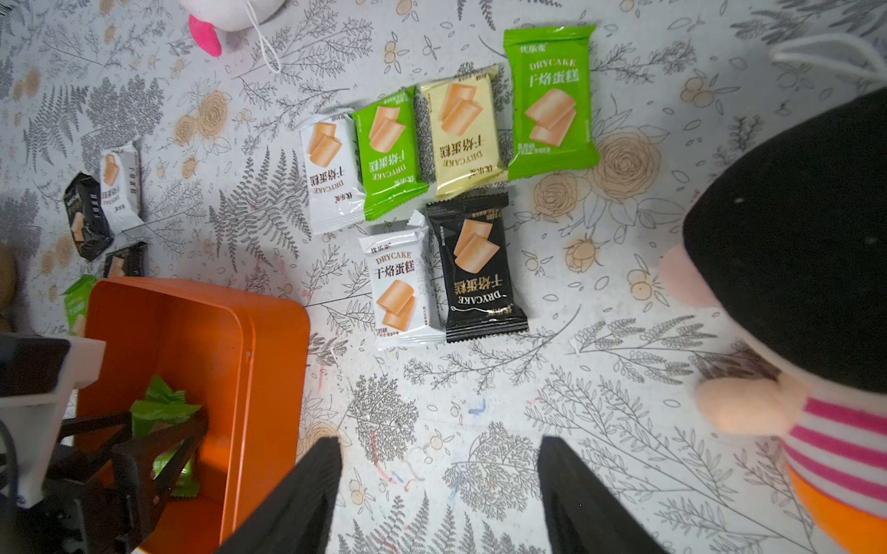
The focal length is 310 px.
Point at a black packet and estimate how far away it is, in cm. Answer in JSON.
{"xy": [485, 312], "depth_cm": 19.7}
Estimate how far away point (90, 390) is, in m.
0.27
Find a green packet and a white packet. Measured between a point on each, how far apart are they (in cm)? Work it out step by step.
Green packet: pixel (546, 52), depth ≈ 18.7 cm
White packet: pixel (404, 304), depth ≈ 21.5 cm
Gap across the image ≈ 16.9 cm
Depth gap = 21.5 - 18.7 = 2.8 cm
Total distance = √(gap across the image² + depth gap²) = √(16.9² + 2.8²) = 17.1 cm
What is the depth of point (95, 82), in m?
0.37
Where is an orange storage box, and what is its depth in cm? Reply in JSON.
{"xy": [223, 341], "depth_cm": 28.7}
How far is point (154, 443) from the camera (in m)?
0.23
